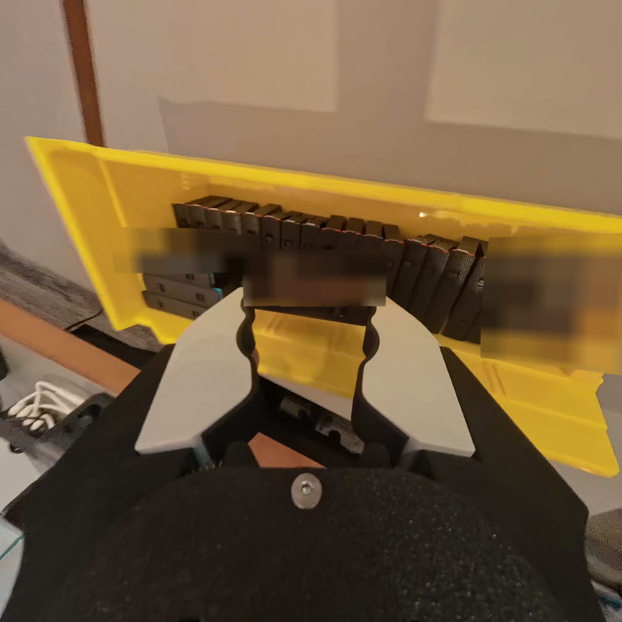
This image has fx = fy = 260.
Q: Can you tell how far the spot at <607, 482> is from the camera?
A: 25.3 cm
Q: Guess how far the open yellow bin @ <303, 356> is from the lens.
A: 15.8 cm
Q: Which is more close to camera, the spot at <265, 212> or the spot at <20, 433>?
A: the spot at <265, 212>
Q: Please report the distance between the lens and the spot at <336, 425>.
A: 35.8 cm
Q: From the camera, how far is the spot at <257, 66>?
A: 15.8 cm
